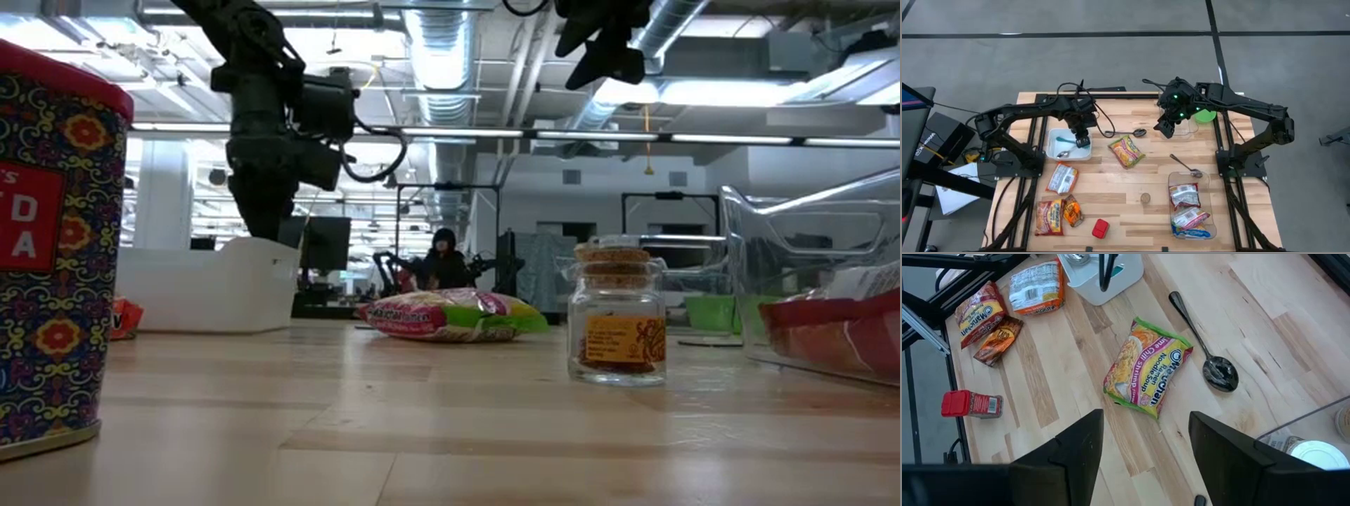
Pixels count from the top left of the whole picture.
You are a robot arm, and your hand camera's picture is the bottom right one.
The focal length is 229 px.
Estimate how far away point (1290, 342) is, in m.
0.33
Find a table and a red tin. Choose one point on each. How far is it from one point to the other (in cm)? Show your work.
Table: pixel (1252, 296), depth ≈ 36.2 cm
Red tin: pixel (972, 404), depth ≈ 41.9 cm
Offset across the image ≈ 51.8 cm
Depth offset = 41.9 − 36.2 = 5.7 cm
Total distance = √(offset across the image² + depth offset²) = √(51.8² + 5.7²) = 52.1 cm
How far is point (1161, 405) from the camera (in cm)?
37.4
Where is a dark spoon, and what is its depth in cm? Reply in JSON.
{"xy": [1220, 374], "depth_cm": 32.8}
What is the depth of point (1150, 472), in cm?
35.9
